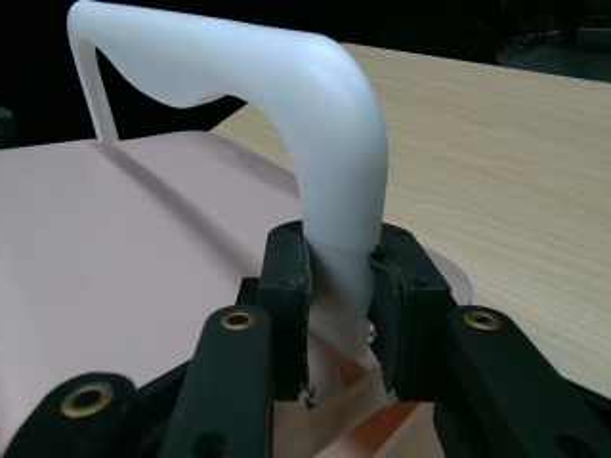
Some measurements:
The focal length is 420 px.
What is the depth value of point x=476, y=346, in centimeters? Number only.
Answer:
6.5
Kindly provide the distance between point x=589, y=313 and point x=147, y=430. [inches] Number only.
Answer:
12.3
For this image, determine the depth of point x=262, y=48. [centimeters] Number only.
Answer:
8.0
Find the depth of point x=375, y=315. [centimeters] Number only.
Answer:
9.2
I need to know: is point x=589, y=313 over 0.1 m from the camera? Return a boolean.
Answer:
True
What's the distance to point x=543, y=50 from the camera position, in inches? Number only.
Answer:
63.7
